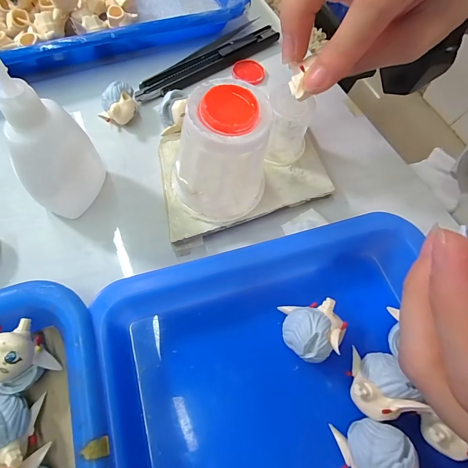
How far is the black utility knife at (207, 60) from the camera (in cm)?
24.2
